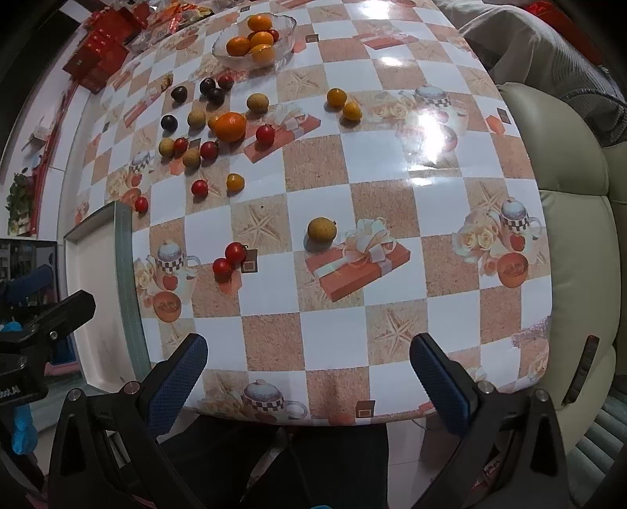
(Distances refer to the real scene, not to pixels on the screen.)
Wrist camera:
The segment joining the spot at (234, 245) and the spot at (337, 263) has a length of 4.2 inches.
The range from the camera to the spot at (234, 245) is 9.4 inches.
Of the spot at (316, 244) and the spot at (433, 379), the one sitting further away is the spot at (316, 244).
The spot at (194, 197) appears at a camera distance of 10.5 inches.
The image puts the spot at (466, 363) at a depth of 8.3 inches.
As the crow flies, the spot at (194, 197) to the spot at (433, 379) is 11.6 inches.
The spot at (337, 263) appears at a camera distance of 9.4 inches.
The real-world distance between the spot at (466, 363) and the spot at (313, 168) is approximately 10.8 inches.
